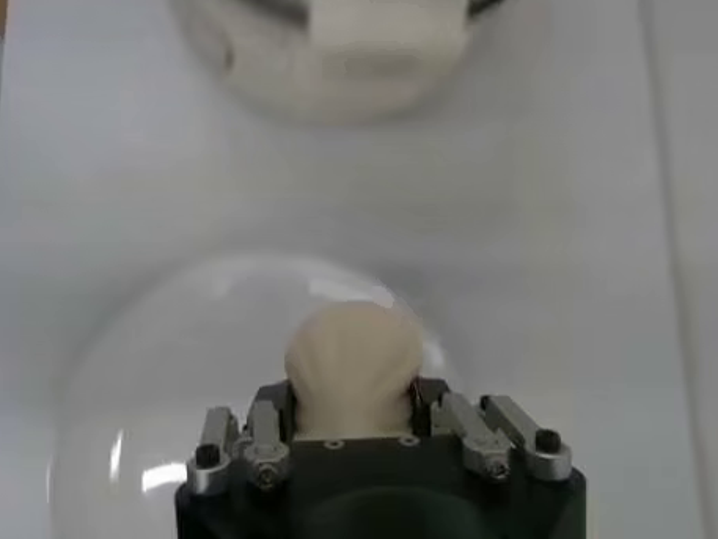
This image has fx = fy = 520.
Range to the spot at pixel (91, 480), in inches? Its depth is about 14.3 inches.
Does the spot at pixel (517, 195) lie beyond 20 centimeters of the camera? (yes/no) Yes.
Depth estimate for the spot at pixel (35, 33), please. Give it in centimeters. Maybe 42.4 centimeters.
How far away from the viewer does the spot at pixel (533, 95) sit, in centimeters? Roughly 50.8 centimeters.
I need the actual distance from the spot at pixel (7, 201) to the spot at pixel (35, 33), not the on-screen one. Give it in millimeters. Straight line: 149 millimeters.
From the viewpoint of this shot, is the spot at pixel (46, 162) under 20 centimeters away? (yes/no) No.
